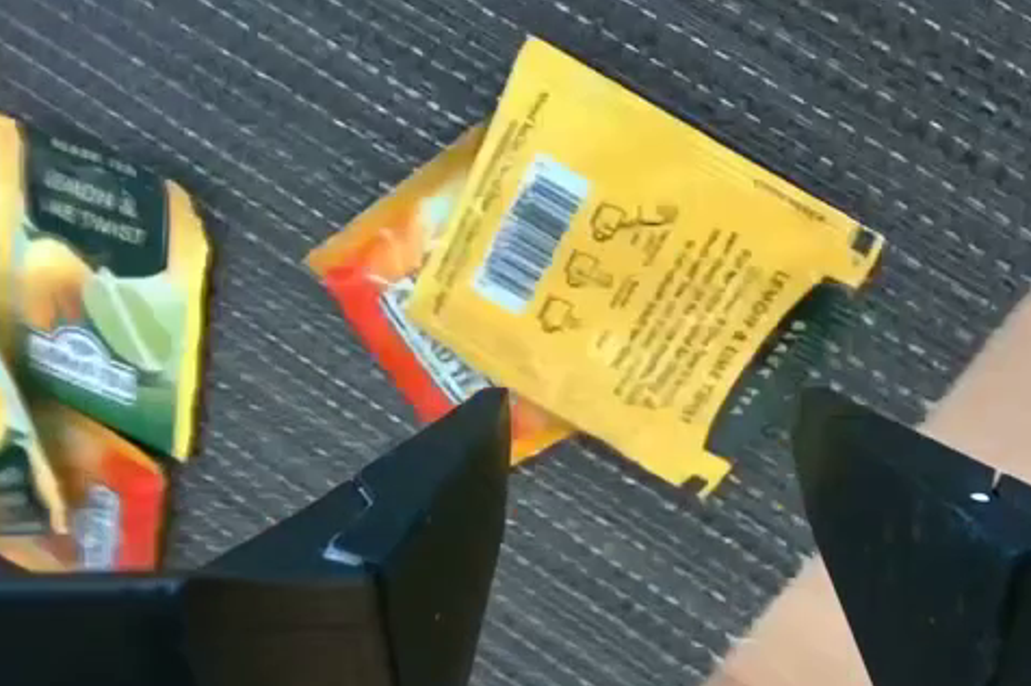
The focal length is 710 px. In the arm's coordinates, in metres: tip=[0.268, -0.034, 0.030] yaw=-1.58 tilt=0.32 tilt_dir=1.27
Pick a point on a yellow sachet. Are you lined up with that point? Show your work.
Yellow sachet: at (637, 275)
Where the gripper would land: (704, 354)
Gap right in the picture ~ -0.013 m
Gap up in the picture ~ 0.016 m
Picture right, in the arm's axes = (cos(yaw), sin(yaw)) = (cos(-1.58), sin(-1.58)) = (-0.009, -1.000)
Picture up, in the arm's axes = (-sin(yaw), cos(yaw)) = (1.000, -0.009)
Move = gap right * picture right + gap up * picture up = -0.013 * (-0.009, -1.000) + 0.016 * (1.000, -0.009) = (0.016, 0.013) m
Goal = tip + move = (0.268, -0.034) + (0.016, 0.013) = (0.284, -0.021) m
Distance to move = sqrt(0.016**2 + 0.013**2) = 0.021 m
Lined up (within 0.02 m)? 0.021 >= 0.02, so no
